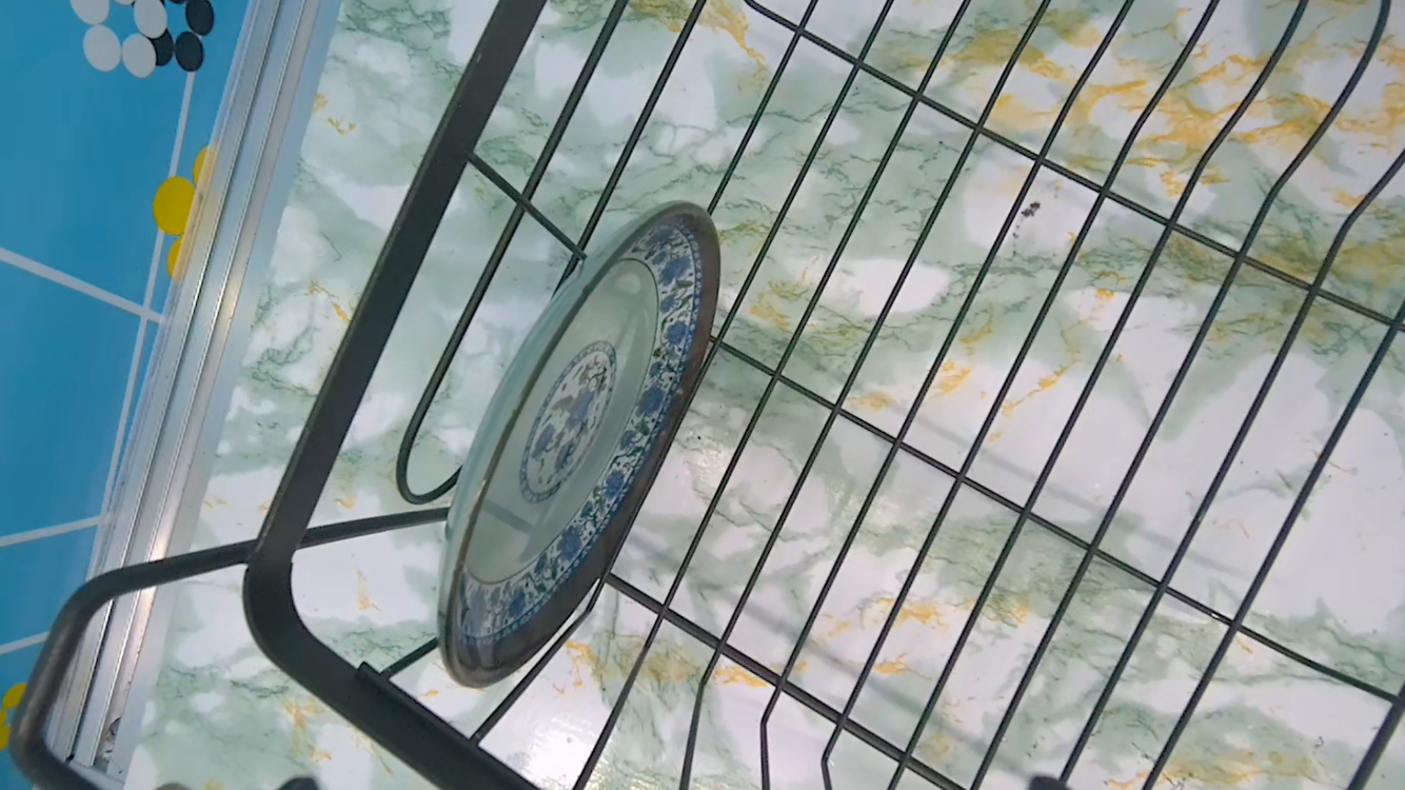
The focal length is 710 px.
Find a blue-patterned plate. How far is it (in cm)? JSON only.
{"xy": [575, 430], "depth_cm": 23.6}
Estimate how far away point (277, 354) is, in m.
0.329
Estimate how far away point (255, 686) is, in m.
0.327
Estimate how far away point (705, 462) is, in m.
0.302
